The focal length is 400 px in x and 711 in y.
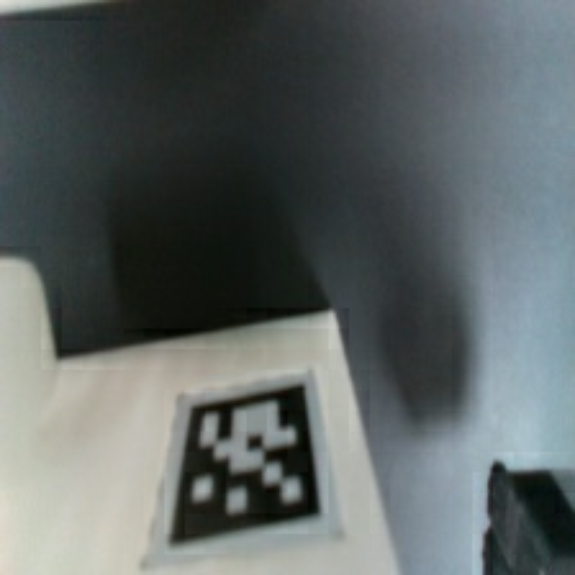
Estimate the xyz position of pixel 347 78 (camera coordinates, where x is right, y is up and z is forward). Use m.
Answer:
(0.011, 0.022, 0.079)

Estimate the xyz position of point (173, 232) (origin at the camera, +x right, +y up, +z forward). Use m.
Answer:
(-0.024, 0.006, 0.083)

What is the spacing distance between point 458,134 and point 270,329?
45 millimetres

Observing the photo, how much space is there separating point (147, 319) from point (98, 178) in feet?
0.061

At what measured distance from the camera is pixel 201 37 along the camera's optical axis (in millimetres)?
76

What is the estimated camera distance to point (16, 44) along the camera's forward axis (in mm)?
74

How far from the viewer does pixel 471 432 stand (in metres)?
0.096

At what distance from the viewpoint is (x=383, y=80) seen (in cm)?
8.0

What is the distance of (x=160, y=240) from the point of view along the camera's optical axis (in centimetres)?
8.3

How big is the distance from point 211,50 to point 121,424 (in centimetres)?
4.1

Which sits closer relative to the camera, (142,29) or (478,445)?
(142,29)

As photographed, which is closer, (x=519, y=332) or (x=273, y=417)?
(x=273, y=417)

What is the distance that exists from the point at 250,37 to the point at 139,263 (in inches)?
1.34

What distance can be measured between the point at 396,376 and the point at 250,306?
0.034 metres

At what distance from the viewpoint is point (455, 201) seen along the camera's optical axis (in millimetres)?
85

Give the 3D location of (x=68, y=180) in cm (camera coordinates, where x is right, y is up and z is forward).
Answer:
(-4.4, 1.1, 7.9)

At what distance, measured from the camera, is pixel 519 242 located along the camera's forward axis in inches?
3.45

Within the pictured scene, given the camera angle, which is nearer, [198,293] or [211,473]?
[211,473]

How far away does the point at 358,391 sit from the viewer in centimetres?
9.2

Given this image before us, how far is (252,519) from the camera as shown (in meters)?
0.056

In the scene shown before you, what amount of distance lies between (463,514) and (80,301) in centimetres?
9.3
